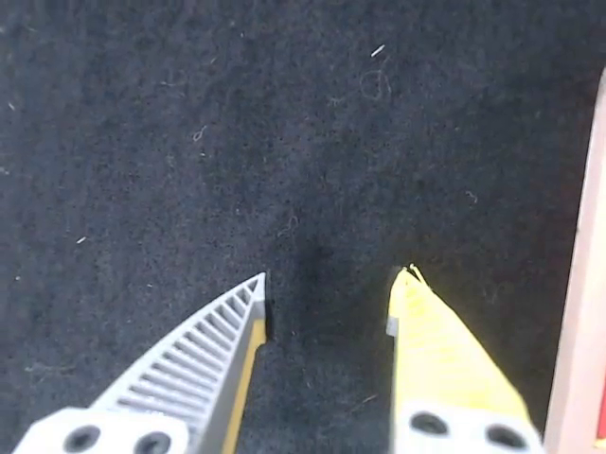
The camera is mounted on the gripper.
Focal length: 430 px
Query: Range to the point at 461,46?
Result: 13.4 centimeters
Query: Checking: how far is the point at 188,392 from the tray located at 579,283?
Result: 11.6 centimeters
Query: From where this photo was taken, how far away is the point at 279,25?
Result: 14.0 centimeters
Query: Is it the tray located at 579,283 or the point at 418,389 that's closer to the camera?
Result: the point at 418,389
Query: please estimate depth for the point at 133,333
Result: 15.0 centimeters
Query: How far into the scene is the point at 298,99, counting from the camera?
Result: 14.0 centimeters
